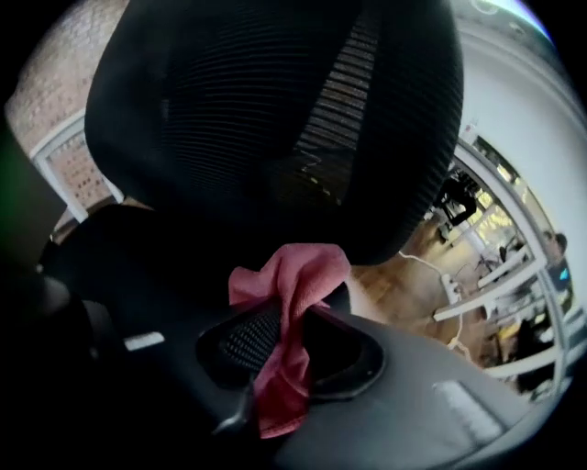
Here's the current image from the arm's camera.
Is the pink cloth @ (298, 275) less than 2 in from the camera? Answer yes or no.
No.
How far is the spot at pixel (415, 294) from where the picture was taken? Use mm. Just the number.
675
